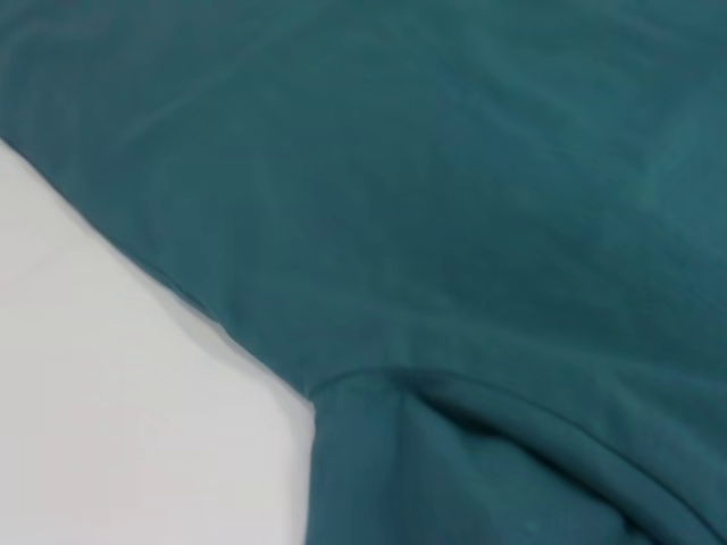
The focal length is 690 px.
Q: The spot at pixel (x=692, y=257) — depth? Use a full sentence.
A: The camera sees the spot at pixel (x=692, y=257) at a depth of 10.2 in.
Q: The spot at pixel (x=608, y=301) — depth? Use a full sentence.
A: The camera sees the spot at pixel (x=608, y=301) at a depth of 10.0 in.
Q: The spot at pixel (x=549, y=130) — depth? Use a full sentence.
A: The camera sees the spot at pixel (x=549, y=130) at a depth of 12.1 in.
